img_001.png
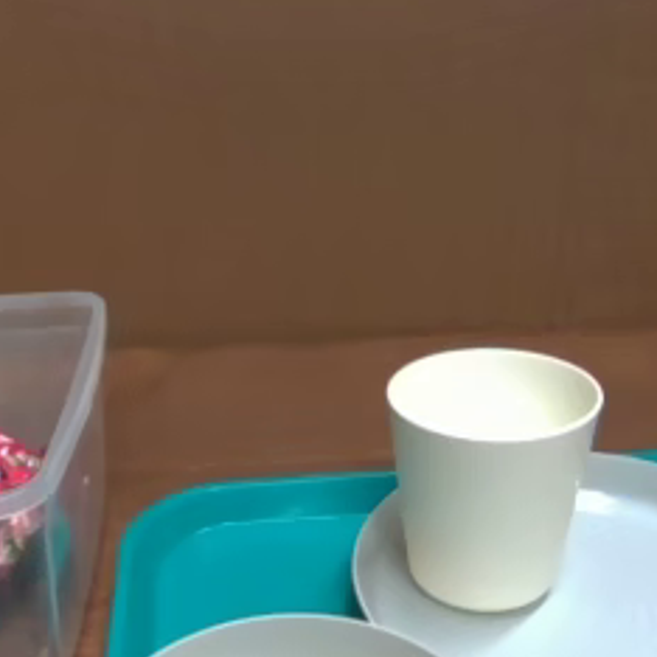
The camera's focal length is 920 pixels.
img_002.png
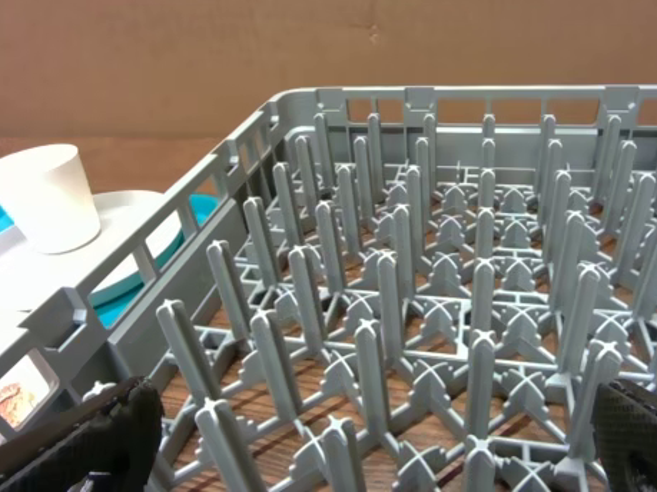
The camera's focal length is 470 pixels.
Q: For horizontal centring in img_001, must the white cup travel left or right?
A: left
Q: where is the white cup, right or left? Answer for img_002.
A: left
